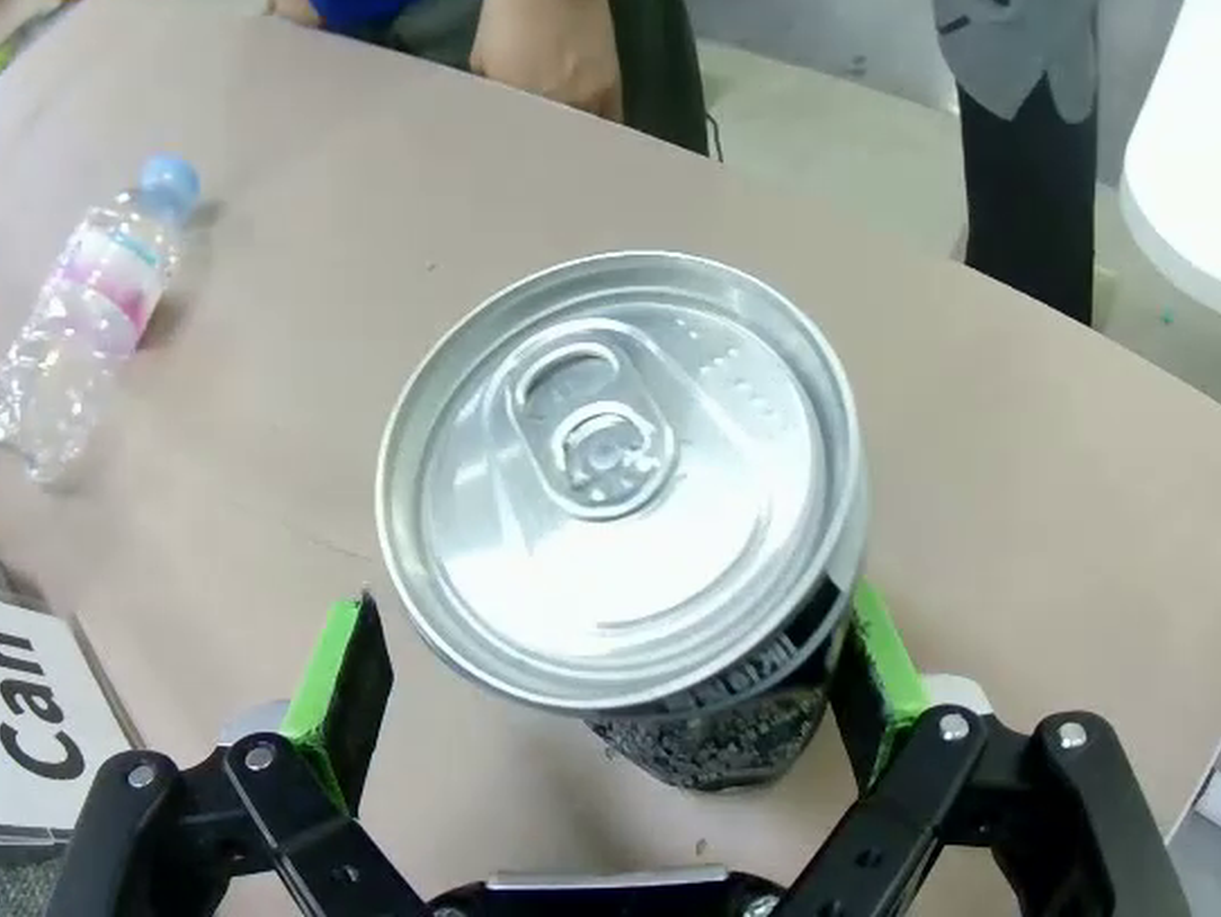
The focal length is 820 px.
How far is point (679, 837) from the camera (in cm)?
17.7
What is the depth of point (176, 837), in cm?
8.4
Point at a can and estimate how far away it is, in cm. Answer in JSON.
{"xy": [627, 487], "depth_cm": 8.5}
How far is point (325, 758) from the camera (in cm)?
10.3
